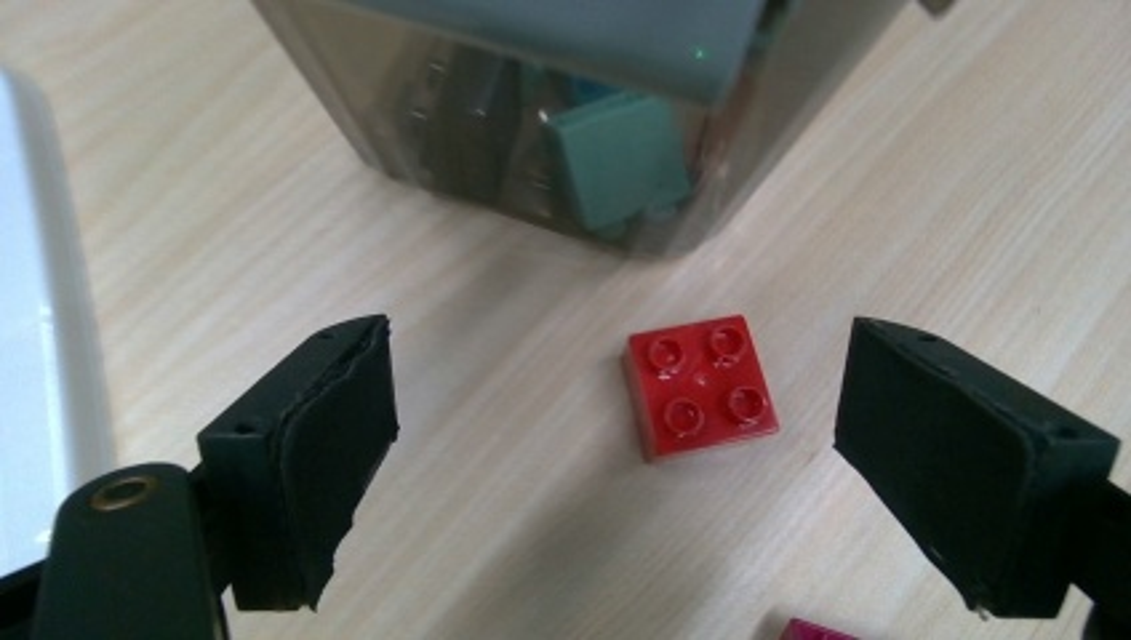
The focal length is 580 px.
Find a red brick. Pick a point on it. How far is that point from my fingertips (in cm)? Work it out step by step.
Where the fingertips would meet: pixel (614, 358), depth: about 11.4 cm
Red brick: pixel (700, 388), depth: about 14.7 cm
Forward = object depth - fingertip depth = 14.7 - 11.4 = 3.3 cm
Right of the fingertips: about 2.5 cm
Down from the fingertips: about 1.0 cm
Straight-line distance = sqrt(forward^2 + right^2 + down^2) = sqrt(3.3^2 + 2.5^2 + 1.0^2) = 4.3 cm
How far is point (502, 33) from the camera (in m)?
0.060
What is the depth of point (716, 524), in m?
0.153
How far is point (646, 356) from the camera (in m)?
0.147
